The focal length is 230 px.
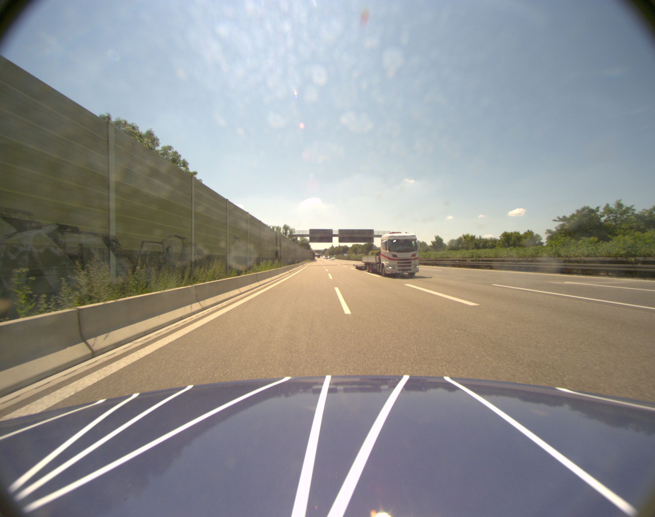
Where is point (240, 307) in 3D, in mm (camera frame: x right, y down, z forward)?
(-3293, 1712, 8544)

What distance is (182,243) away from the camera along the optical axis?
32.2 feet

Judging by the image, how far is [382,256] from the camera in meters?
19.7

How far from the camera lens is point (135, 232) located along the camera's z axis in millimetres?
7402

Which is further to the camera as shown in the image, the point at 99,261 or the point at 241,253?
the point at 241,253

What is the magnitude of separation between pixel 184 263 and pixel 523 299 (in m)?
13.4

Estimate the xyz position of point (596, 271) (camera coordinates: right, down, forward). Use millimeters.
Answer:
(17483, 672, 15040)

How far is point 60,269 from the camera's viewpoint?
17.3ft

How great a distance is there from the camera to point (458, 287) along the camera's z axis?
11637 millimetres

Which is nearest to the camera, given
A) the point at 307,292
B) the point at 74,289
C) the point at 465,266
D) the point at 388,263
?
the point at 74,289

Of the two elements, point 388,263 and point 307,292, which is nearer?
point 307,292

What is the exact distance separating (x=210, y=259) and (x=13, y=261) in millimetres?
7825

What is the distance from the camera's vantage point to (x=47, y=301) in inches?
198

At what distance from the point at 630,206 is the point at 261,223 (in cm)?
4673

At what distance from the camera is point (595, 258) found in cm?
1416

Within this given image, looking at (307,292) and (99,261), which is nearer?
(99,261)

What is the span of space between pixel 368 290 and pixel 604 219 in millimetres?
42745

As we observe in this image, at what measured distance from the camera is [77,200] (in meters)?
5.67

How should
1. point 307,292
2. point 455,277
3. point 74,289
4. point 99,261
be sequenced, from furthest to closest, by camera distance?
point 455,277, point 307,292, point 99,261, point 74,289

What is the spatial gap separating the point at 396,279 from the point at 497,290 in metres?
7.00

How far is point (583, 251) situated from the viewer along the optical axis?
599 inches

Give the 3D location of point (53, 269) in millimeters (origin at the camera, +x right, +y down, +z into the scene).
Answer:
(-6159, 196, 5138)

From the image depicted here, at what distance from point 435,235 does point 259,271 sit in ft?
237
